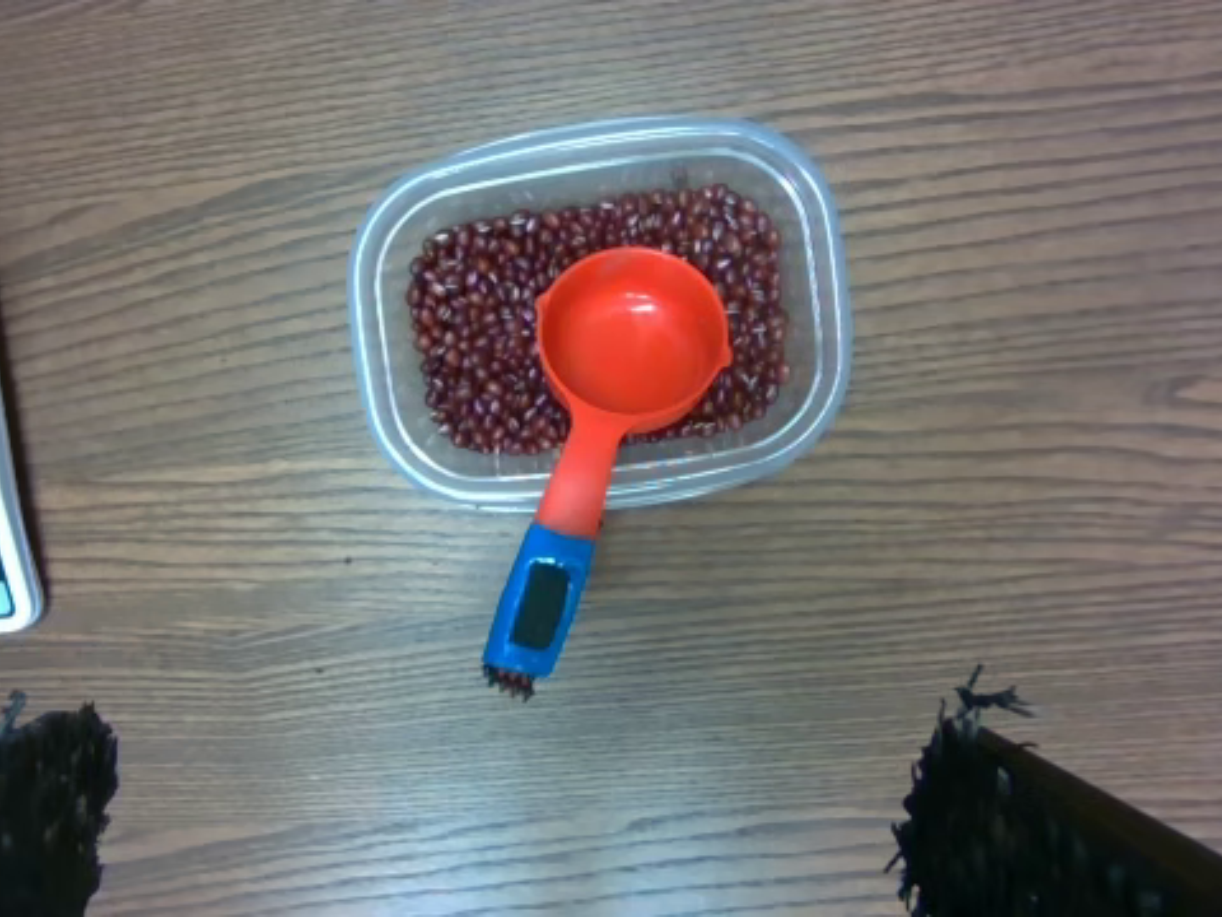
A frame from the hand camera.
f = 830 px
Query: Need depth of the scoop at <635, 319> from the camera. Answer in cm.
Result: The scoop at <635, 319> sits about 28.5cm away.
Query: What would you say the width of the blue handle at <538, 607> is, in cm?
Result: About 2.2cm, judging by the image.
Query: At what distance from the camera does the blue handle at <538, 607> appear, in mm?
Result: I'd say 256mm.
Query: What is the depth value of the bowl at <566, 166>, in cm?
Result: About 26.8cm.
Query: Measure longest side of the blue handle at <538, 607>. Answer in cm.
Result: Approximately 4.4cm.
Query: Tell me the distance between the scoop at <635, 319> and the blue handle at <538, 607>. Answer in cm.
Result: Close to 10.4cm.
